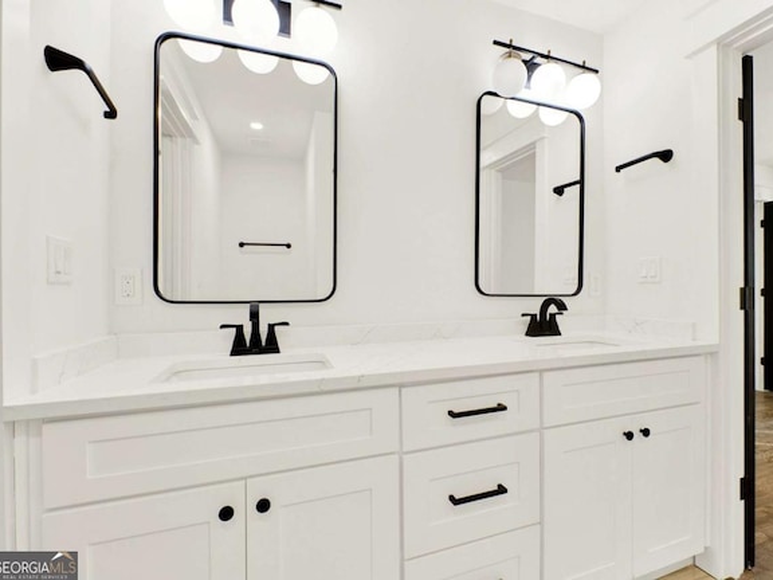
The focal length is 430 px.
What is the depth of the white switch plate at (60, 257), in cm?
105.2
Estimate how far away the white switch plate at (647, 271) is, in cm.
189.0
